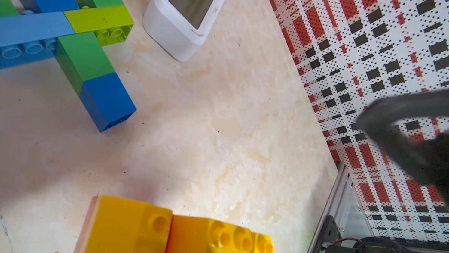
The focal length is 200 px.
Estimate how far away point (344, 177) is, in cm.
57.3
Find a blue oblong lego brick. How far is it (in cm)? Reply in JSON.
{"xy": [0, 31], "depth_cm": 14.7}
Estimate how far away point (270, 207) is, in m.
0.35
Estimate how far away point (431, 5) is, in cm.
37.3
